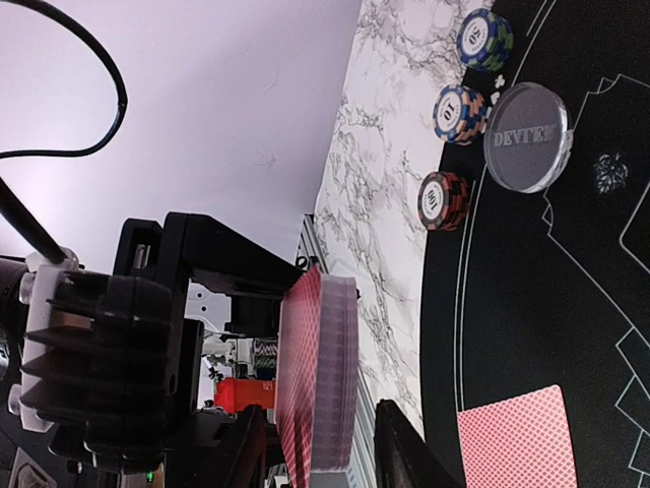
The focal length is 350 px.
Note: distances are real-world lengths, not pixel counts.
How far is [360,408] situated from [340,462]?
0.307 meters

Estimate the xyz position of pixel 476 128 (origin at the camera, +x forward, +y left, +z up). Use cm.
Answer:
(20.0, -10.2, 7.2)

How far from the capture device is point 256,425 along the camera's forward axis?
0.080 m

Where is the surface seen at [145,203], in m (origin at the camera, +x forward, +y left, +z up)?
(0.639, 0.341, 0.074)

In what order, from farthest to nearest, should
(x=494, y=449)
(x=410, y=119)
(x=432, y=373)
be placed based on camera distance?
(x=410, y=119)
(x=432, y=373)
(x=494, y=449)

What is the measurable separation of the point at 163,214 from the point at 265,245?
226 mm

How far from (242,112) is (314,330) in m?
0.538

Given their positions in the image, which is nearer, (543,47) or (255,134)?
(543,47)

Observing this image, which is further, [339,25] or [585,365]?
[339,25]

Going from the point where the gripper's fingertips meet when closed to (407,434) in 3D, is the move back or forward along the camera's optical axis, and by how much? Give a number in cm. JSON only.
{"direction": "back", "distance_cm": 2.1}

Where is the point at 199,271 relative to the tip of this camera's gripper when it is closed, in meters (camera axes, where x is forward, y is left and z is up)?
(0.038, 0.047, 0.040)

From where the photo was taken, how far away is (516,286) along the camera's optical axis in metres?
0.169

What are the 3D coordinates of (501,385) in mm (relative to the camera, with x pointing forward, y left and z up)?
(168, -105, -82)

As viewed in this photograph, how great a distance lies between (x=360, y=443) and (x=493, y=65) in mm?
381

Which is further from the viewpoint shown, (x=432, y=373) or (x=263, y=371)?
(x=263, y=371)

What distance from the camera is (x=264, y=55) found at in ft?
1.656

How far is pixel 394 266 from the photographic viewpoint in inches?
12.46

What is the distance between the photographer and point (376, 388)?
0.330m

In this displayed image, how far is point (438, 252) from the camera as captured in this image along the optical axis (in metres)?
0.247

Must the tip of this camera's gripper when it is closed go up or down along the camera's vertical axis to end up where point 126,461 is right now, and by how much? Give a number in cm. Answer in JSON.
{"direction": "up", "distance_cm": 1.7}

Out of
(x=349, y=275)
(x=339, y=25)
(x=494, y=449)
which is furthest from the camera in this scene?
(x=339, y=25)

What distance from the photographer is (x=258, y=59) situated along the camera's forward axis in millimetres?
507

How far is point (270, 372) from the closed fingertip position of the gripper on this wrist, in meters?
0.901

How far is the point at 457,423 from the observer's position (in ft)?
0.654

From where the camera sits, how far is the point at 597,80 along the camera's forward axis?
11.4cm

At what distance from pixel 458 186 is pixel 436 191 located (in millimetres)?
17

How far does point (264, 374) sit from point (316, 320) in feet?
3.034
